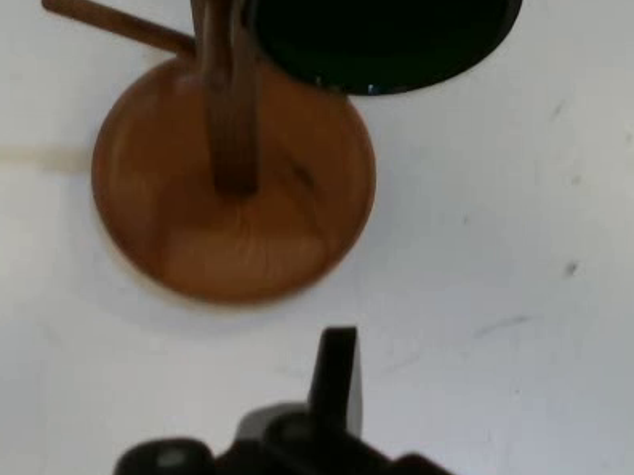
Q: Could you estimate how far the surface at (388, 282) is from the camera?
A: The camera is 20.4 inches from the surface at (388, 282).
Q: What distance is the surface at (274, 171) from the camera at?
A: That's 20.8 inches.
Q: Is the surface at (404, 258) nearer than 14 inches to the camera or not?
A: nope
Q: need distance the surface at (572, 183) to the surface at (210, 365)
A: Roughly 8.8 inches.
